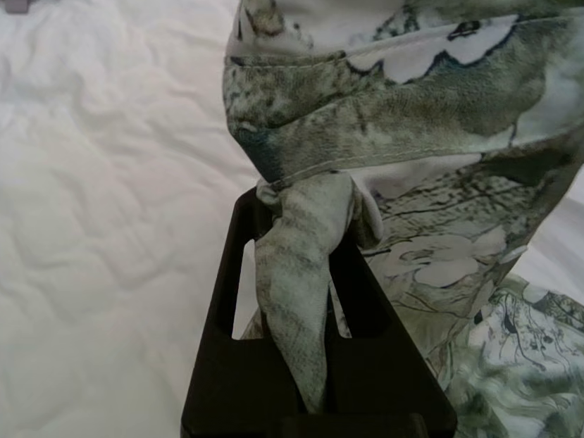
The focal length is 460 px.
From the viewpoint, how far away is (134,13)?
2.006 feet

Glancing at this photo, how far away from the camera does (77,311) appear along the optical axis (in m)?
0.409

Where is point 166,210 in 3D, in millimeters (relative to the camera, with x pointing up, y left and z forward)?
(9, 134, 471)

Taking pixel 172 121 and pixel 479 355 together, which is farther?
pixel 172 121

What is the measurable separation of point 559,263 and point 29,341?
1.747ft

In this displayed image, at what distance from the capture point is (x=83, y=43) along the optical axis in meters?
0.570

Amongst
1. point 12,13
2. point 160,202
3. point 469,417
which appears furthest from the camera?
point 12,13

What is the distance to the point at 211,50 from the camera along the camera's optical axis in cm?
59.4

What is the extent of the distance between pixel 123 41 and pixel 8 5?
6.75 inches

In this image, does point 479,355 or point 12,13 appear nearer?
point 479,355

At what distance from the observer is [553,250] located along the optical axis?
50.9 centimetres

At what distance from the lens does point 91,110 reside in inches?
20.48

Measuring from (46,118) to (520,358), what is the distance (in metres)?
0.558

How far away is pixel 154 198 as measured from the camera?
0.475 metres

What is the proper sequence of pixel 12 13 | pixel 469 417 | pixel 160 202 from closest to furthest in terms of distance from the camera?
pixel 469 417 < pixel 160 202 < pixel 12 13

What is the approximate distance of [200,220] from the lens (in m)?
0.471

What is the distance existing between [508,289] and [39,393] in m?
0.457

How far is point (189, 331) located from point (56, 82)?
357 mm

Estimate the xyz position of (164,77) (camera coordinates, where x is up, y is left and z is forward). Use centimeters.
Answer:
(18.1, 16.4, 56.6)

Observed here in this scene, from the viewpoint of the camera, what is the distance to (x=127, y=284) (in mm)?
428

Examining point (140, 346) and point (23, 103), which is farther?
point (23, 103)

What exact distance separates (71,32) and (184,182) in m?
0.287

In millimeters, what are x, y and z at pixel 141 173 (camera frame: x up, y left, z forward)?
(50, 167, 489)
